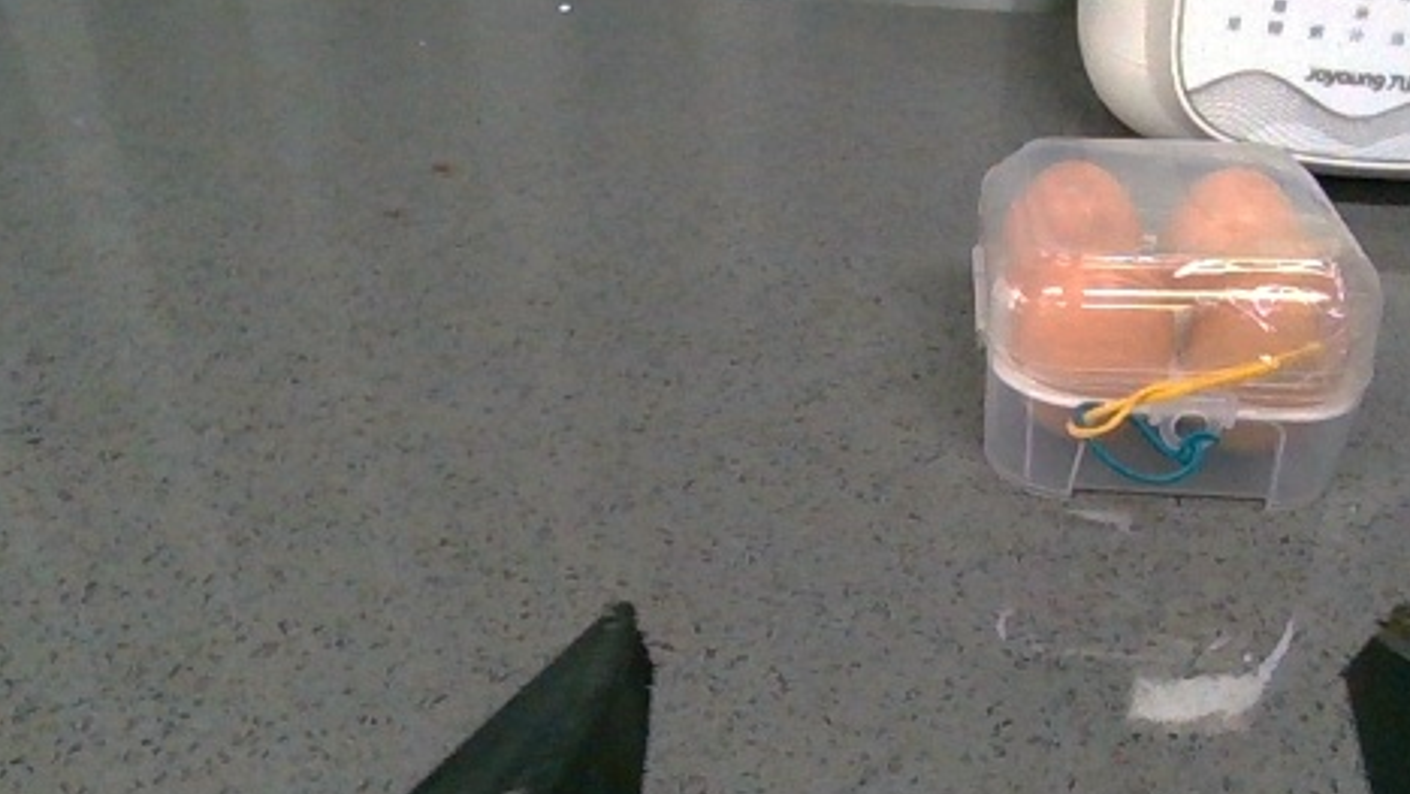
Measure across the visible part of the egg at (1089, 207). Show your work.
Real size: about 3.3 cm
Endpoints: (1010, 213), (1133, 204)
Size in the image = sqrt((1133 - 1010)^2 + (213 - 204)^2) = 123 px
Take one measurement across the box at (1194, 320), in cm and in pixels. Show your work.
Real size: about 9.8 cm
Endpoints: (976, 309), (1374, 330)
Size in the image = sqrt((1374 - 976)^2 + (330 - 309)^2) = 399 px
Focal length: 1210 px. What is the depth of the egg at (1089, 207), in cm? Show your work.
Distance from the camera = focal length * real size / size in the image = 1210 * 3.3 / 123 = 32.5 cm
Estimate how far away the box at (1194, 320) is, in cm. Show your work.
Distance from the camera = focal length * real size / size in the image = 1210 * 9.8 / 399 = 29.7 cm
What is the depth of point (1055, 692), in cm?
25.9
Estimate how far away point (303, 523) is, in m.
0.295
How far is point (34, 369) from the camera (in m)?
0.348
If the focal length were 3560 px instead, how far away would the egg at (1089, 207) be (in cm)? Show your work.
Distance from the camera = focal length * real size / size in the image = 3560 * 3.3 / 123 = 95.5 cm
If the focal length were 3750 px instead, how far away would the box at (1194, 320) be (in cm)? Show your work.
Distance from the camera = focal length * real size / size in the image = 3750 * 9.8 / 399 = 92.1 cm
